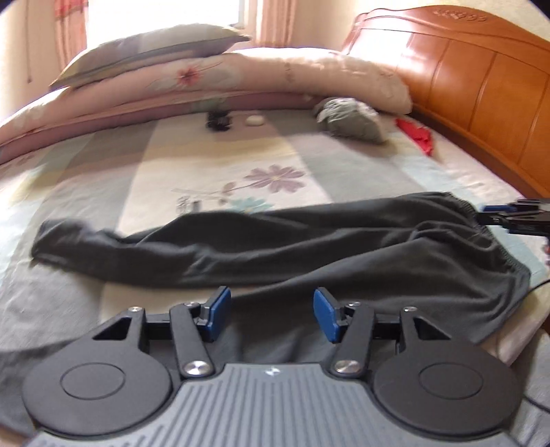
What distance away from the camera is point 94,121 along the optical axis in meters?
0.657

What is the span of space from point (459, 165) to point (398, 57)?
809mm

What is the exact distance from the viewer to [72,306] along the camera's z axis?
0.232 metres

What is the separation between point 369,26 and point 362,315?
5.962ft

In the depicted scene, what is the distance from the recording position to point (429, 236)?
32.4cm

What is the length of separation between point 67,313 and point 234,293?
0.699 ft

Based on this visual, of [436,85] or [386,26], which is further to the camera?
[386,26]

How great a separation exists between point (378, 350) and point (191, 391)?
8.52 inches

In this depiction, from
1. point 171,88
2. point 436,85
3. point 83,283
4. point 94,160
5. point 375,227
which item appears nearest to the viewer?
point 83,283

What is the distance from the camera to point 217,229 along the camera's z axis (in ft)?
1.034

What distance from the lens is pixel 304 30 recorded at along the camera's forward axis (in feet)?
6.245

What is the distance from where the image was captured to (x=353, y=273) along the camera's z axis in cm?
28.0

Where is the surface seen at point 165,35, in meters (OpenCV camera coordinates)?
(-0.356, -0.659, 0.615)

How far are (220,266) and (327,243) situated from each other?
0.134 metres

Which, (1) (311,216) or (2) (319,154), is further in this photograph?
(2) (319,154)

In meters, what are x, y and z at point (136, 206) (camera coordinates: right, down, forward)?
(-0.224, -0.043, 0.382)

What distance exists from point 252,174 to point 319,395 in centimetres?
45.4

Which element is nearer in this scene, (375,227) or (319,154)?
(375,227)

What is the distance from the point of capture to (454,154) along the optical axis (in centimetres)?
68.2

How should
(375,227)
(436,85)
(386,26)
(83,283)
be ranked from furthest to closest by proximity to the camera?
(386,26), (436,85), (375,227), (83,283)

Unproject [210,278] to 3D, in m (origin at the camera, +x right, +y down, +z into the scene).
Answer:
(-0.069, 0.051, 0.277)

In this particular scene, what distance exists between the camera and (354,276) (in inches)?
10.97

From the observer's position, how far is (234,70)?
0.680m
